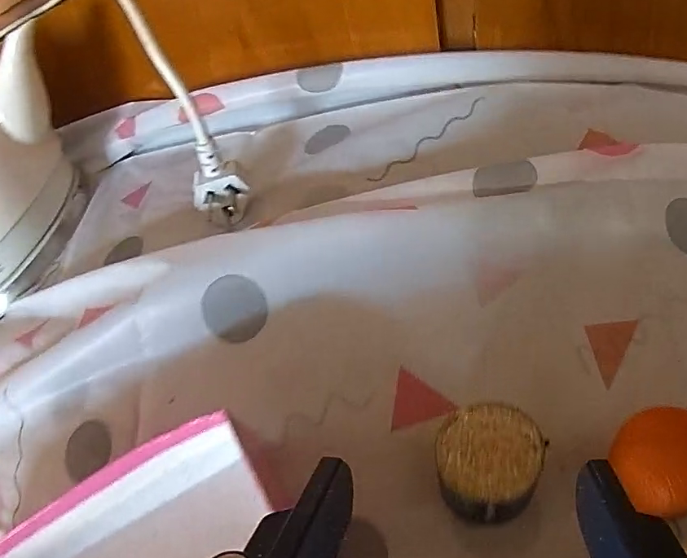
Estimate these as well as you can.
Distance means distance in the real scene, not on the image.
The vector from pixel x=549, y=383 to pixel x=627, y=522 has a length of 0.115 m.
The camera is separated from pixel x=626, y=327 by 0.184 m.
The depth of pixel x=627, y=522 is 0.067 m.
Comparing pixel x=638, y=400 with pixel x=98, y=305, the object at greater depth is pixel x=98, y=305.
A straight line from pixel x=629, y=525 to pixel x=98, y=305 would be 0.250 m long.
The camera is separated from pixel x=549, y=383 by 0.177 m.
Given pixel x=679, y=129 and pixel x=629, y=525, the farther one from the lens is pixel x=679, y=129.
